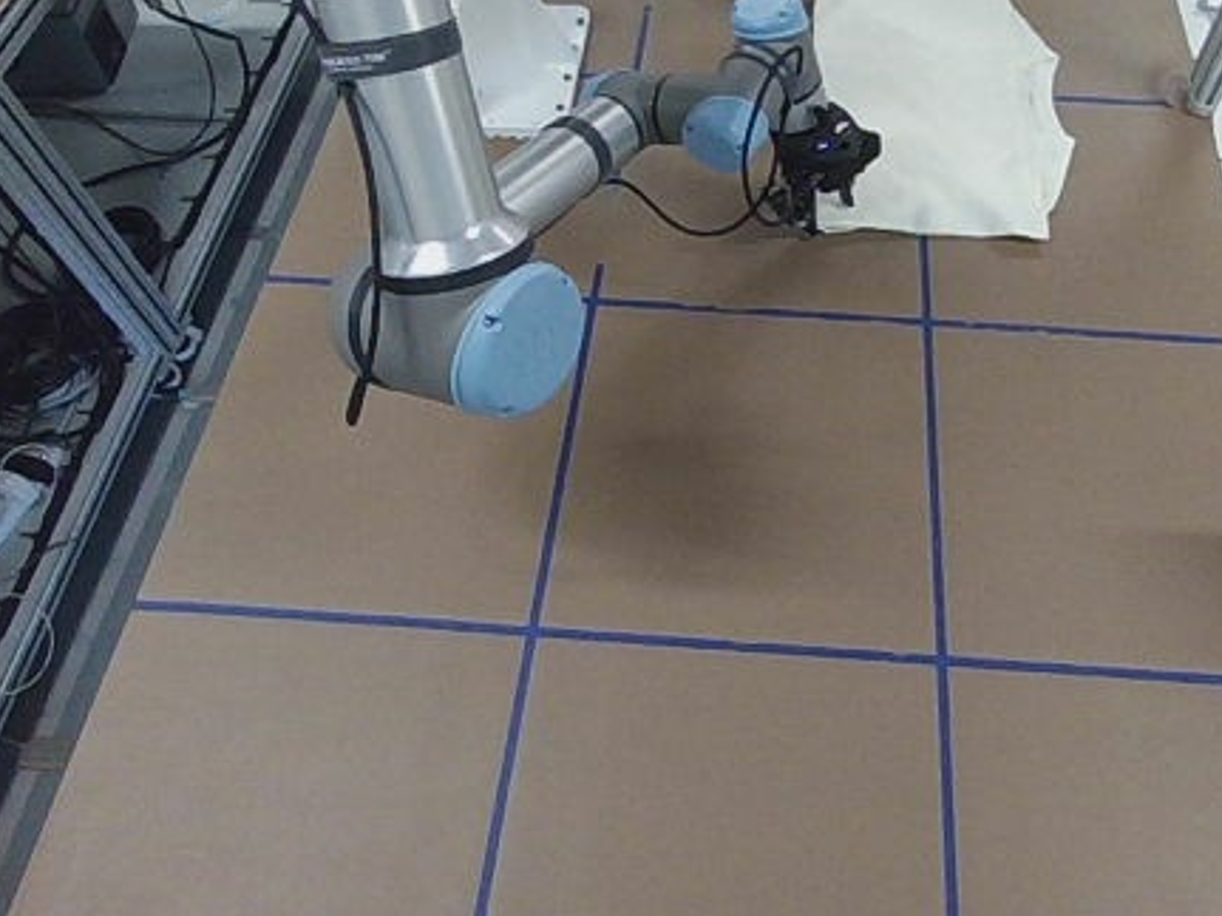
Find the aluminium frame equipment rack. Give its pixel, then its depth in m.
(52, 245), 1.823 m
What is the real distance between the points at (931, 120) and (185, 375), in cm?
164.5
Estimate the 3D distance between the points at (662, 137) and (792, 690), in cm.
56.4
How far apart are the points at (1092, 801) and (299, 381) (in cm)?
92.8
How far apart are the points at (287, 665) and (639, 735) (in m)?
0.348
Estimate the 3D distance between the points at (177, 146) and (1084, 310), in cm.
212.1
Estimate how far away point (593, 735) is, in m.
0.969
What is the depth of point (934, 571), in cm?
106.0
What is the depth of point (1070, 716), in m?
0.980
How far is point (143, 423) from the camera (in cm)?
209.4
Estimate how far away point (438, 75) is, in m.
0.682
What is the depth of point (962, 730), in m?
0.974
